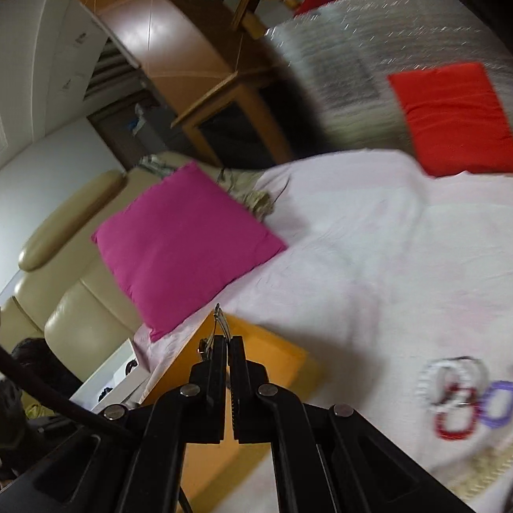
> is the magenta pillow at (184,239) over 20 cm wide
Yep.
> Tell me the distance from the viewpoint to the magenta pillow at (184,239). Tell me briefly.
54.1 cm or so.
